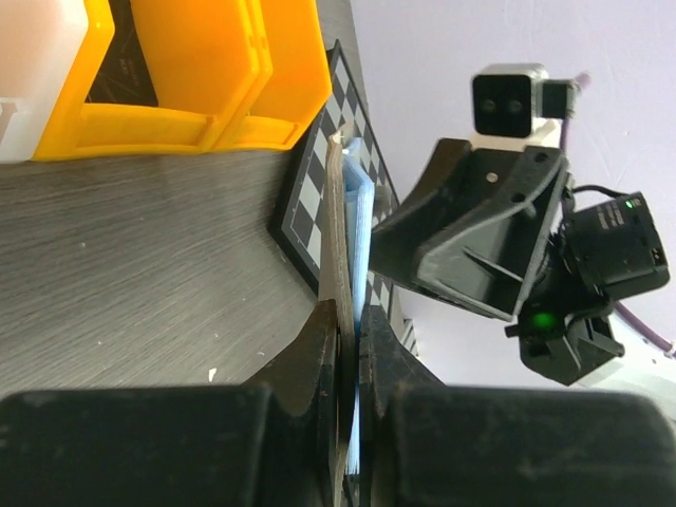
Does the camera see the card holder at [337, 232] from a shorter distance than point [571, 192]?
Yes.
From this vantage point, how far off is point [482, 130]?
30.5 centimetres.
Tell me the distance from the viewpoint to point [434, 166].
28.1 centimetres.
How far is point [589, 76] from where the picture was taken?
65.4 centimetres.
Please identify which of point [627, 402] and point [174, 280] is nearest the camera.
Point [627, 402].
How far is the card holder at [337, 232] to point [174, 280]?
21.5 centimetres.
